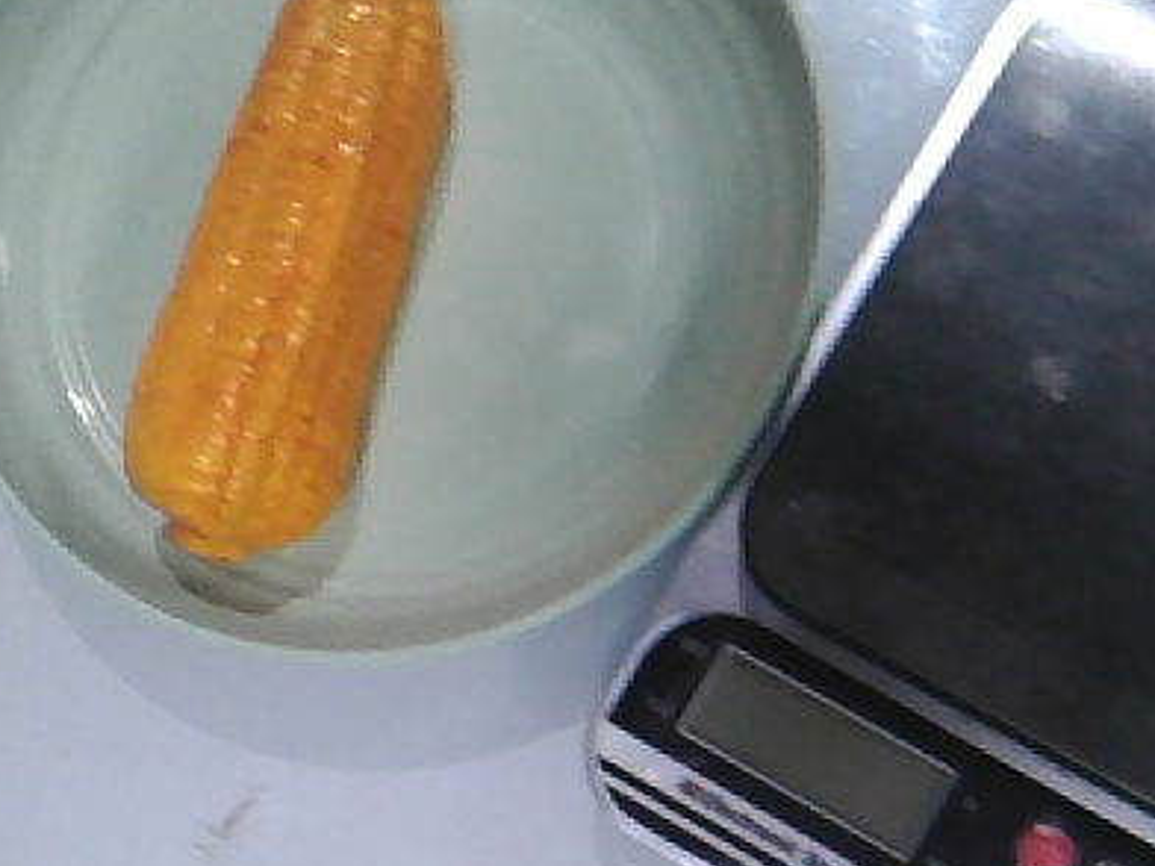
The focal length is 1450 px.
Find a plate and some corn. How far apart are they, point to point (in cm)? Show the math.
Plate: pixel (599, 337), depth ≈ 32.2 cm
Corn: pixel (246, 425), depth ≈ 28.9 cm
Offset across the image ≈ 7.2 cm
Depth offset = 32.2 - 28.9 = 3.3 cm
Distance = sqrt(offset across the image^2 + depth offset^2) = sqrt(7.2^2 + 3.3^2) = 7.9 cm
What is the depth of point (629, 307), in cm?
32.2
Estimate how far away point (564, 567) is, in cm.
30.6
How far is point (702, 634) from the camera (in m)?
0.298
